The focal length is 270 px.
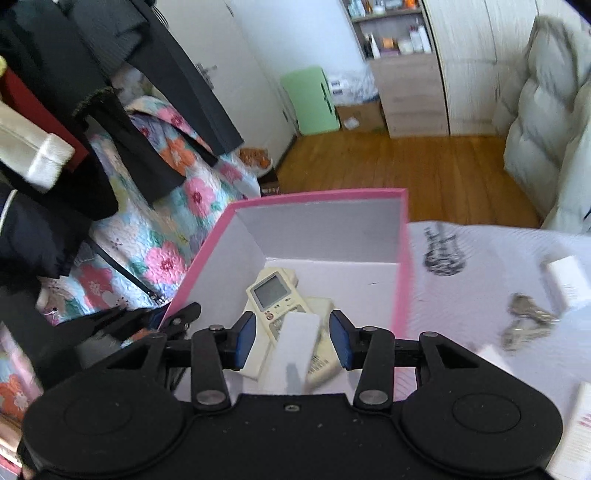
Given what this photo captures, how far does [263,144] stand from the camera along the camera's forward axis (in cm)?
191.6

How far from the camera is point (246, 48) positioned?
1677 millimetres

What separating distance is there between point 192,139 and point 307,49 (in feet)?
4.700

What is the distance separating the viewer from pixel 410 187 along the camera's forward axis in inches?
55.88

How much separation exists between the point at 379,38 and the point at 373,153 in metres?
0.853

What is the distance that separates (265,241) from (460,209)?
1226 millimetres

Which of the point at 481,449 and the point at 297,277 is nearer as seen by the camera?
the point at 481,449

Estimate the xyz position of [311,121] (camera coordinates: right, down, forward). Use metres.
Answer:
(0.187, -1.187, 2.206)

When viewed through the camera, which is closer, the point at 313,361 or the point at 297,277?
the point at 313,361

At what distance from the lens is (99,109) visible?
2.157ft

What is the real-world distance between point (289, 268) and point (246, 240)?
0.067 m

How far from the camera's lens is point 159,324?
9.29 inches

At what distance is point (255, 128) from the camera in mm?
1830

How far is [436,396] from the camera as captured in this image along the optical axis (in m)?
0.053

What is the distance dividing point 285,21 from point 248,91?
667mm

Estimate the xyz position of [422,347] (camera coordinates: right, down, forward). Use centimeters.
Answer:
(4.3, 3.0, 8.0)

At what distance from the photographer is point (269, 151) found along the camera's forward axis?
6.511ft

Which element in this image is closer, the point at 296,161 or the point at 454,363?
the point at 454,363

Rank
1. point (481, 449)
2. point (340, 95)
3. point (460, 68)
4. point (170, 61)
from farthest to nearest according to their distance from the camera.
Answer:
point (340, 95), point (460, 68), point (170, 61), point (481, 449)

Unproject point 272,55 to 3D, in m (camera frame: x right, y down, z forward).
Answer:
(-0.148, -1.641, 1.806)

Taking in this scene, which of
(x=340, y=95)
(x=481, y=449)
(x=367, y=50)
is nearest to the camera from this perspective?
(x=481, y=449)

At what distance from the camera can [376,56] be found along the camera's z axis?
1.369 meters

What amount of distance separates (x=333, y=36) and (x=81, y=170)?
6.280ft
